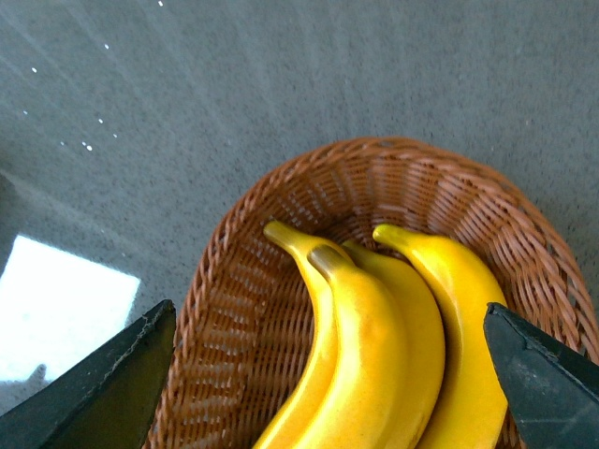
**Question:** What is the distance between the camera and the point at x=331, y=348?
**Answer:** The camera is 222 millimetres from the point at x=331, y=348.

**Question:** So how far away from us is the point at x=456, y=269 in this picture?
**Answer:** 236 millimetres, roughly.

**Question:** Pick the farther one: the point at x=287, y=304 or the point at x=152, y=396.
**Answer:** Farther: the point at x=287, y=304

**Question:** Give the depth of the point at x=157, y=190 relative to the camera.
**Answer:** Close to 372 millimetres.

**Question:** Of the point at x=562, y=59 and the point at x=103, y=181, which sits deeper in the scene?
**Answer:** The point at x=103, y=181 is deeper.

**Question:** Straight-line distance, the point at x=456, y=269 to the point at x=103, y=181?
**Answer:** Roughly 351 millimetres.

**Question:** From the point at x=152, y=396, how far is the point at x=562, y=59?
**Answer:** It comes to 414 millimetres.

